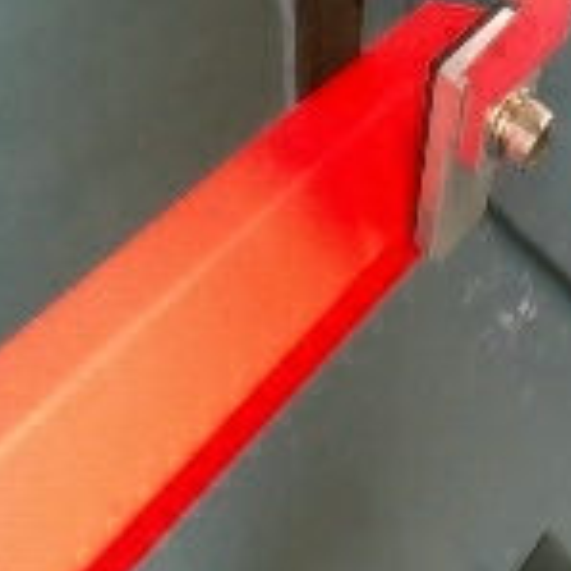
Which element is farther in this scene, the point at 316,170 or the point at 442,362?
the point at 442,362

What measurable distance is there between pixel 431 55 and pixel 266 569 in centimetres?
22.4

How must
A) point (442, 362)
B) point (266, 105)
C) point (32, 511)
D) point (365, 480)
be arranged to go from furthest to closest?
1. point (266, 105)
2. point (442, 362)
3. point (365, 480)
4. point (32, 511)

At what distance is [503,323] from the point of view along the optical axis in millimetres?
353

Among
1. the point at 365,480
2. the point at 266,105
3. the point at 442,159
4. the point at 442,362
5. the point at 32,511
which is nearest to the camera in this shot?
the point at 32,511

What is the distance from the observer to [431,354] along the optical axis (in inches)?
13.64

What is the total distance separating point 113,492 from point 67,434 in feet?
0.041

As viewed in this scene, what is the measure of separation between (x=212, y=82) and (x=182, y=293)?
0.851ft

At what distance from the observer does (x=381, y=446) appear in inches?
12.79

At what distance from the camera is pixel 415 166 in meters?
0.137

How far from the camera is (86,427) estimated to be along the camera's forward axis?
10.5 centimetres

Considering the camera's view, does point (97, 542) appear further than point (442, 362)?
No

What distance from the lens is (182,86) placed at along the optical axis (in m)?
0.345

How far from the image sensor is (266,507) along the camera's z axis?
0.314m

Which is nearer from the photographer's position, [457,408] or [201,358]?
[201,358]

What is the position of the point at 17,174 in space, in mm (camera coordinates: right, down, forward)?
(-134, -42, 313)

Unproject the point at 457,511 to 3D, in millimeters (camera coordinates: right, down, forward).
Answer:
(90, 89, 307)

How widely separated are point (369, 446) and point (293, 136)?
0.219 metres

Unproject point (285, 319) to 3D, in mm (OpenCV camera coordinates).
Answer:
(0, 5, 124)

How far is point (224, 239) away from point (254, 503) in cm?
22.1

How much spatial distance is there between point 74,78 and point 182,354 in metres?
0.244

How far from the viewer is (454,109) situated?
117 millimetres

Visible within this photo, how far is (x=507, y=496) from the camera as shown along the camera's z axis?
0.309 meters
